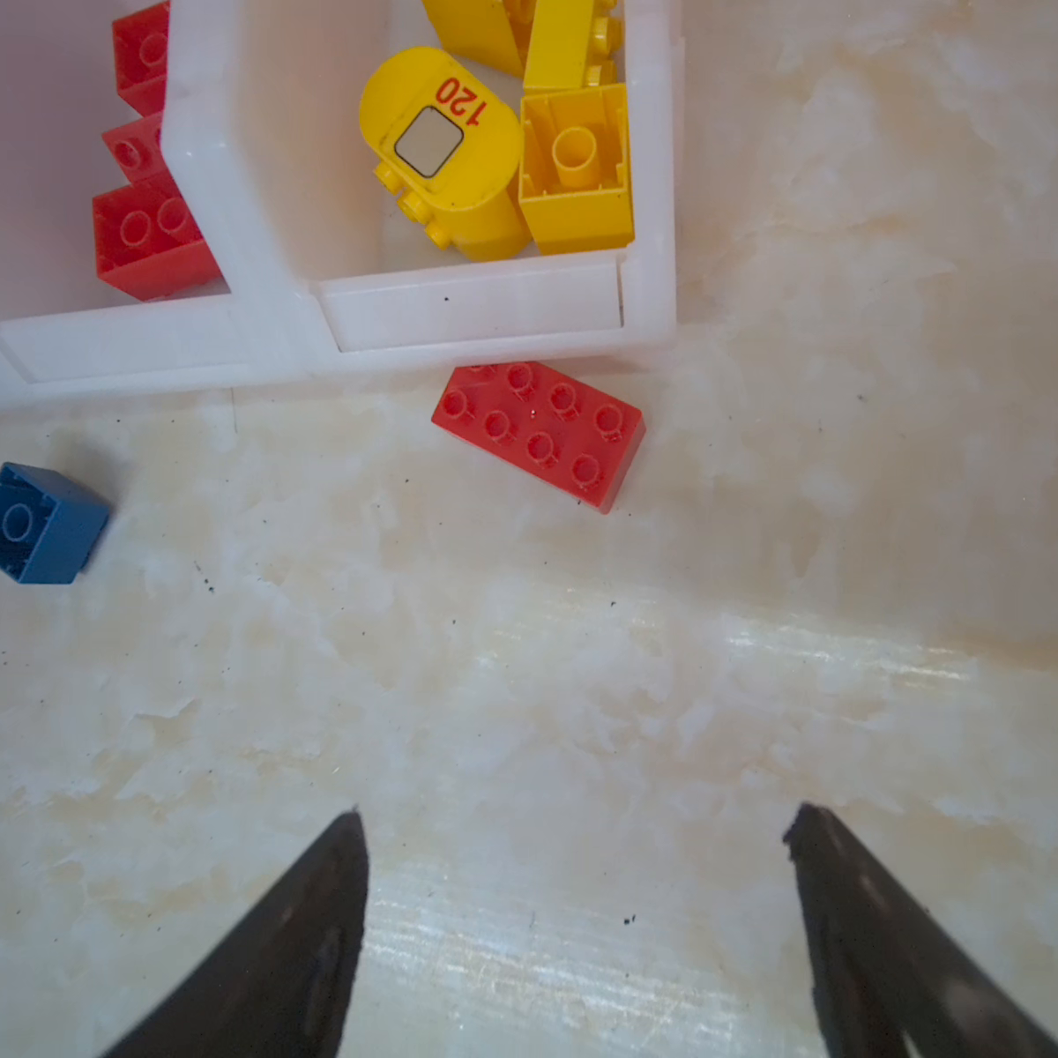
the yellow container at (x=444, y=134) distance from lens (cm)	18.9
viewer distance to the blue lego at (x=39, y=523) (cm)	22.0
true width of the red oblong lego at (x=527, y=413) (cm)	3.0
length estimate for the red oblong lego at (x=527, y=413) (cm)	6.6
